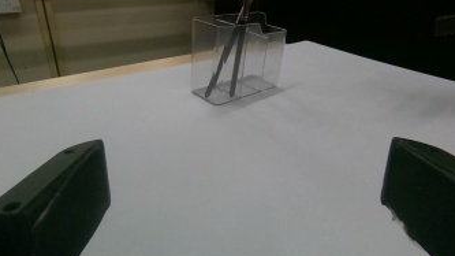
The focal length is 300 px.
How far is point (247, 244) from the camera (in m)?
0.204
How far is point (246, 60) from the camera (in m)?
0.382
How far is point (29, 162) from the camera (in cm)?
26.5
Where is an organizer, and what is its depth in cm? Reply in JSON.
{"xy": [237, 49], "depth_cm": 36.3}
